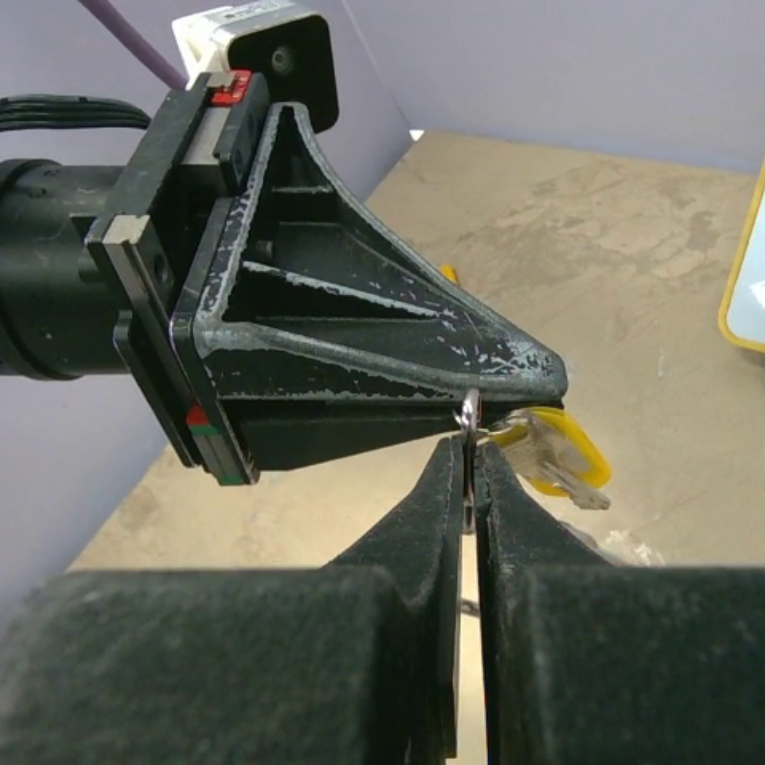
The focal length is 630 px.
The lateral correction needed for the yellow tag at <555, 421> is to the right.
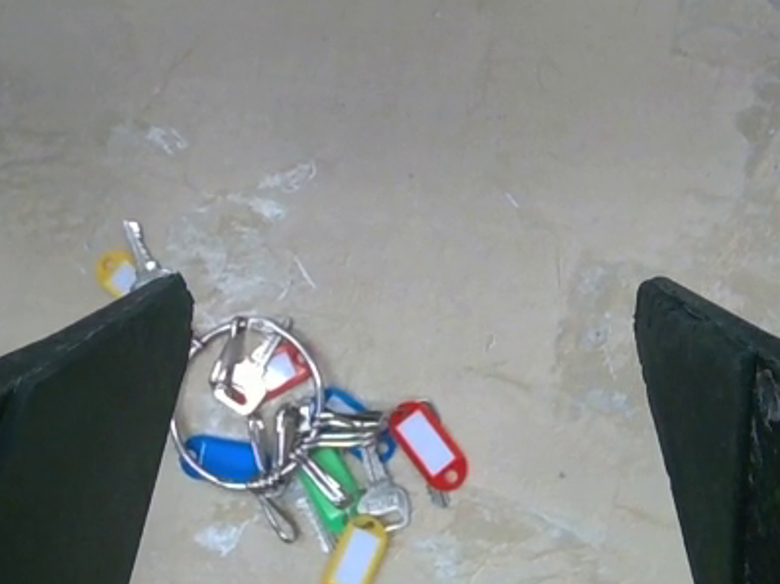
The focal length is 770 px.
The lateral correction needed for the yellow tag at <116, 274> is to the left.
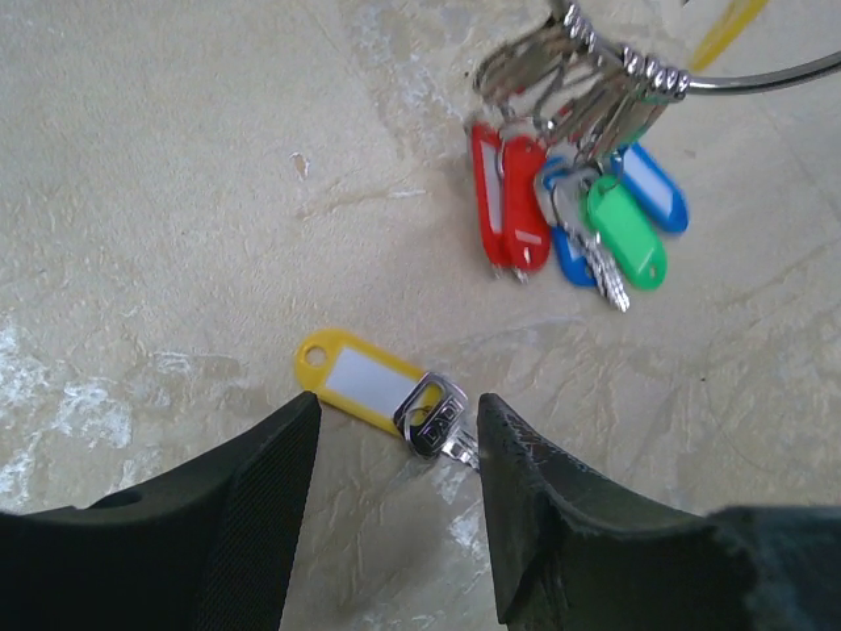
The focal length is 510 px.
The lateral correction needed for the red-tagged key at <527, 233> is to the right.
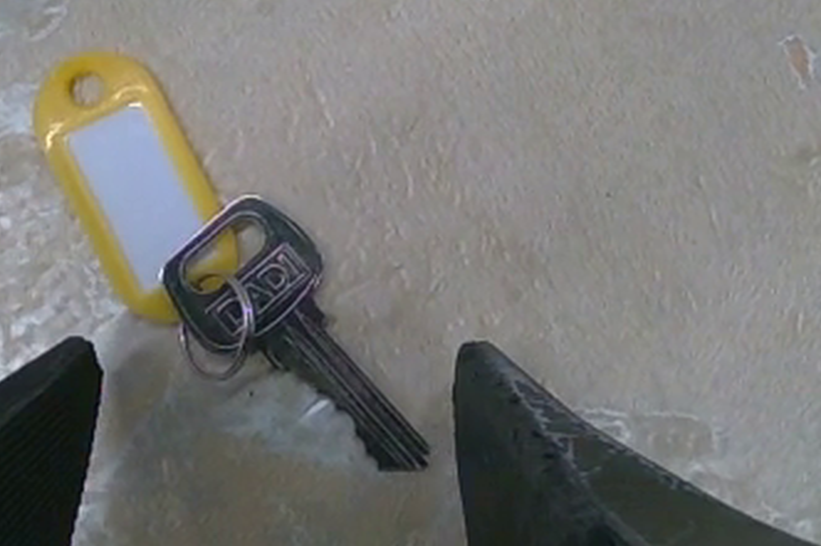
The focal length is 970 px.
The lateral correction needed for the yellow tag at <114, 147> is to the left.
